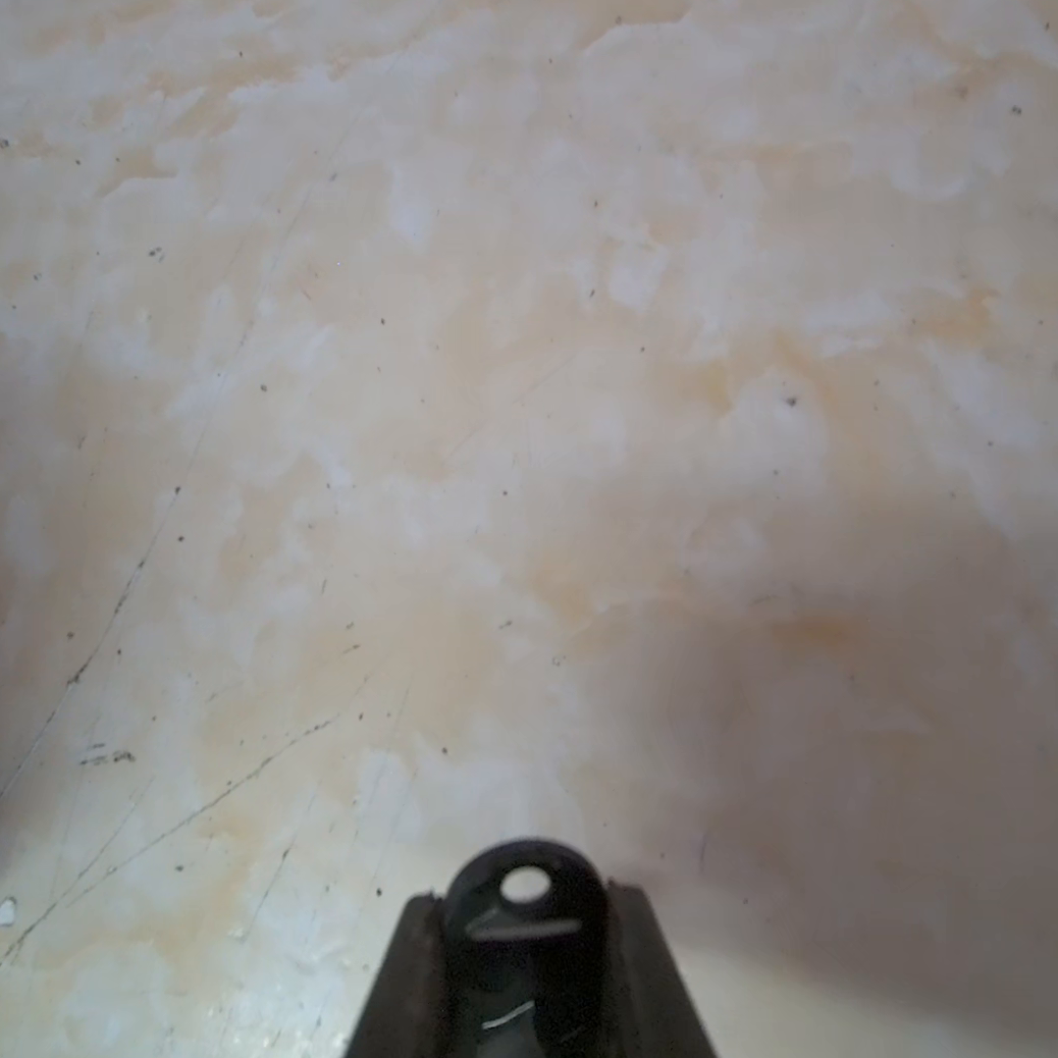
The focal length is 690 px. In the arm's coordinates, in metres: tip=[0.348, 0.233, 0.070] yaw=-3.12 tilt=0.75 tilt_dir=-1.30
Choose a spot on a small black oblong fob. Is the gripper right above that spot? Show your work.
Small black oblong fob: at (523, 1005)
Where the gripper would land: (515, 950)
Gap right in the image ~ 0.003 m
Gap up in the image ~ -0.003 m
Image right, in the arm's axes = (cos(yaw), sin(yaw)) = (cos(-3.12), sin(-3.12)) = (-1.000, -0.022)
Image up, in the arm's axes = (-sin(yaw), cos(yaw)) = (0.022, -1.000)
Move = gap right * image right + gap up * image up = 0.003 * (-1.000, -0.022) + (-0.003) * (0.022, -1.000) = (-0.003, 0.003) m
Target = tip + move = (0.348, 0.233) + (-0.003, 0.003) = (0.345, 0.236) m
Length of the move = sqrt((-0.003)**2 + 0.003**2) = 0.004 m
Lined up (within 0.02 m)? 0.004 < 0.02, so yes
